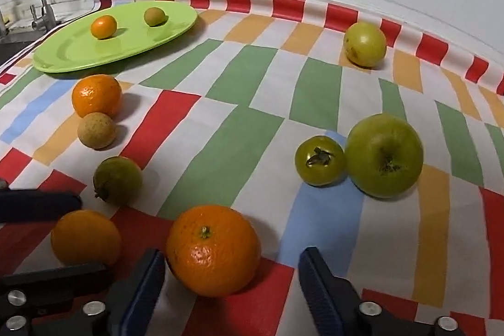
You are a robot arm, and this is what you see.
[request] If a cursor that belongs on the faucet at (x=47, y=22) sat on the large orange at (x=213, y=247) instead, which way would it be off, left or right?
[reply] right
[request] Reading the photo row by row from the bottom, which of the faucet at (x=47, y=22) or the yellow-green fruit at (x=95, y=131) would you reach first?
[reply] the yellow-green fruit
[request] Starting at the camera, which would the arm touch after the longer straight move, the faucet at (x=47, y=22) or the large orange at (x=213, y=247)?
[reply] the faucet
[request] Which side of the frame, right or left, would you cut away to lose the faucet at (x=47, y=22) while keeping the large orange at (x=213, y=247)?
[reply] left
[request] Is it true that the yellow-green fruit at (x=95, y=131) is anywhere but the left half of the image?
[reply] no
